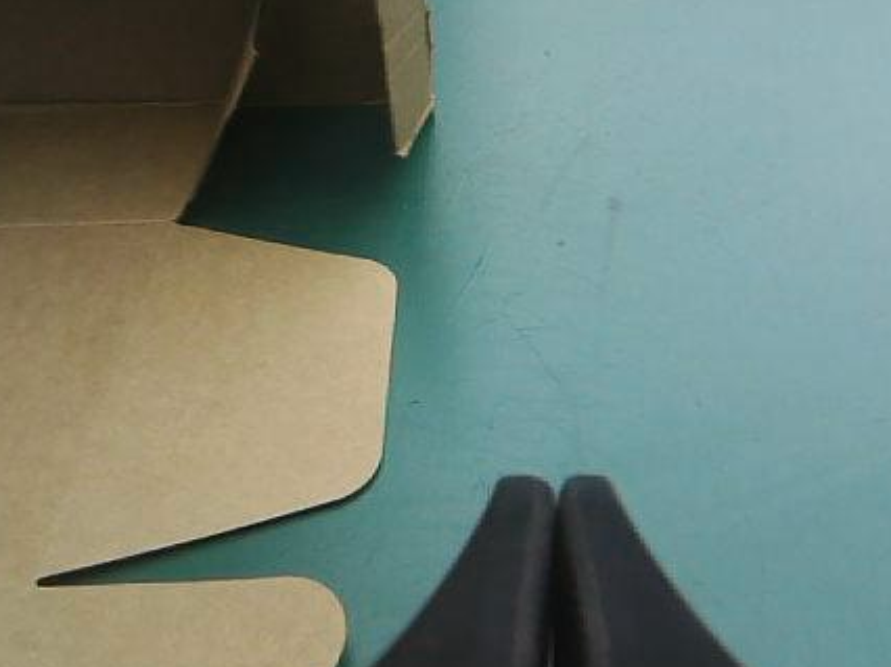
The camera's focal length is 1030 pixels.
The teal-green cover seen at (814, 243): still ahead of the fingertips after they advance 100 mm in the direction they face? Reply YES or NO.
YES

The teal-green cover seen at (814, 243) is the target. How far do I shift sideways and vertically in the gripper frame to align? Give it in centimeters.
right 11.5, down 7.0

